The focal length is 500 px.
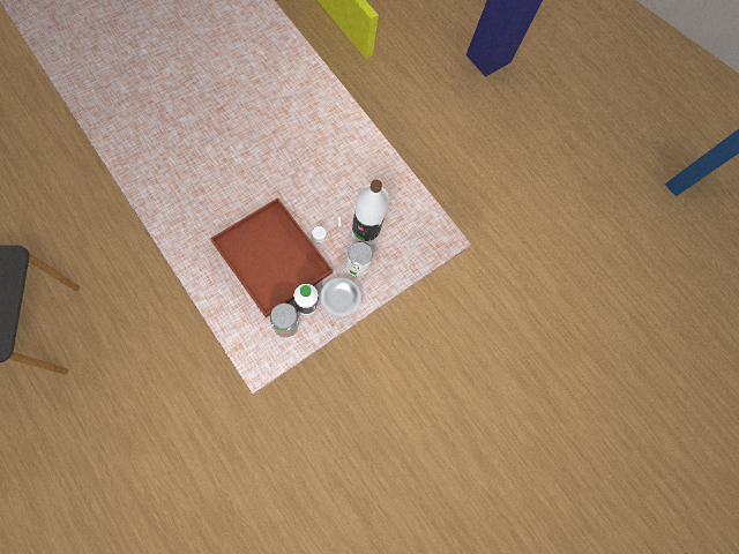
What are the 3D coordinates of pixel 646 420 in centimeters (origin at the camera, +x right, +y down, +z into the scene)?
(131.6, 68.4, 236.9)

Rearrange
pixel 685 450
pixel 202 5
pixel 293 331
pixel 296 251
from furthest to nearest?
pixel 685 450 → pixel 202 5 → pixel 296 251 → pixel 293 331

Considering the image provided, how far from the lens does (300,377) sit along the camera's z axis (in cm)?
226.8

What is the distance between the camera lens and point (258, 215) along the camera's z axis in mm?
1549

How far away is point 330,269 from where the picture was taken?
1493 millimetres

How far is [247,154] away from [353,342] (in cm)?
106.5

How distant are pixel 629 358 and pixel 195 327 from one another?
2.101 m

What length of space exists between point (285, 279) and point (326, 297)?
13.3 centimetres

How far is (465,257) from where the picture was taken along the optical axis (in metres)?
2.542

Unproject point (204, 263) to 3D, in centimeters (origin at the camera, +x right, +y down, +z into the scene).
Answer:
(-49.1, -4.0, 148.5)

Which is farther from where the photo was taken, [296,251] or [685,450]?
[685,450]

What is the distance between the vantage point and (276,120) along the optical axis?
5.470ft

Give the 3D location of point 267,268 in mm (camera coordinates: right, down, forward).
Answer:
(-307, -26, 1497)

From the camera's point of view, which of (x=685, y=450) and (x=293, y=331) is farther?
(x=685, y=450)

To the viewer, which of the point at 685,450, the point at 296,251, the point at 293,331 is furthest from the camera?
the point at 685,450

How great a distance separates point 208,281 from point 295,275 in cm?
25.4

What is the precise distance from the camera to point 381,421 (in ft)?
7.358

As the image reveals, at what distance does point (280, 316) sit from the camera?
1342mm

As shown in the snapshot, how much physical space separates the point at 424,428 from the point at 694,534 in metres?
1.293

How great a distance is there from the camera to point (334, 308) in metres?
1.476

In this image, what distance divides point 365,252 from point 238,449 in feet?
3.992

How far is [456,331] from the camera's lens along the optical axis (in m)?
2.412
